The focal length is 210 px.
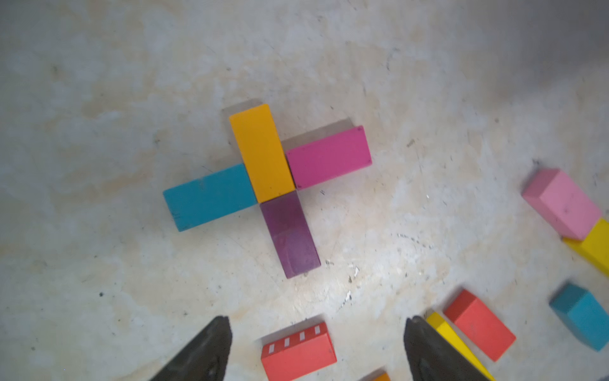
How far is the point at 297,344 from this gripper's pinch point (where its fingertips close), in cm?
9.7

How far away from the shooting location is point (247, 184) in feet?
0.496

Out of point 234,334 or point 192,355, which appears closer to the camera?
point 192,355

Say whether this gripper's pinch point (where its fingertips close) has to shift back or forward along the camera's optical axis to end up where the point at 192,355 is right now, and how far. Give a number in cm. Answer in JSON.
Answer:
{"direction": "back", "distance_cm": 2.7}

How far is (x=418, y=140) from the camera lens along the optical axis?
173 mm

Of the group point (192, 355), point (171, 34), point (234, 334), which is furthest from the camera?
point (234, 334)

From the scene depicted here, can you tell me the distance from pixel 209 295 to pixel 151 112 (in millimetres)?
136

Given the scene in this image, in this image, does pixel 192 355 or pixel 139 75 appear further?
pixel 139 75

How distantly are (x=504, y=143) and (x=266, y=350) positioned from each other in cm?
25.8

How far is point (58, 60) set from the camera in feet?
0.471

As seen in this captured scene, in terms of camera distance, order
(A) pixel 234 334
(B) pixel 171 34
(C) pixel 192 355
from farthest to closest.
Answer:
(A) pixel 234 334 > (B) pixel 171 34 > (C) pixel 192 355

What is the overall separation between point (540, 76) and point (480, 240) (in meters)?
0.136

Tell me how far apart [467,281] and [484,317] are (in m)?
0.029

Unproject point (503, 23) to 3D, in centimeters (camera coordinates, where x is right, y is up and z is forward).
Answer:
(15.3, 13.2, 16.9)

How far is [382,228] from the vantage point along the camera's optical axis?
179mm

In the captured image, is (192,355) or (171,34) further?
(171,34)

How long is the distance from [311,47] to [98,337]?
26.7 cm

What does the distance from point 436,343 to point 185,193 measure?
158 millimetres

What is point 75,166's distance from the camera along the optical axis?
152mm

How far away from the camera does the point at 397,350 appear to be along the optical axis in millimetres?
193

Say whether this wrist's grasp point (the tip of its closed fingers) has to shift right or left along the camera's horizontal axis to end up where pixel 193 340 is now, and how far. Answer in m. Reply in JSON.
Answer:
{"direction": "left", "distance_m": 0.041}

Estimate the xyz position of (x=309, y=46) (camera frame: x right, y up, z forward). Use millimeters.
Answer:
(-1, 106, 158)

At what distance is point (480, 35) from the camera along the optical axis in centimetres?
16.9

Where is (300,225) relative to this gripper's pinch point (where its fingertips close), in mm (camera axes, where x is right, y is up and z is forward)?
(-7, 32, 64)

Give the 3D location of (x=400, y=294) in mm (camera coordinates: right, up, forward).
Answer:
(79, -78, 187)

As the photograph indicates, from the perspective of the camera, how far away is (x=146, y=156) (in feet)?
0.510

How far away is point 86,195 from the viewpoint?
155 mm
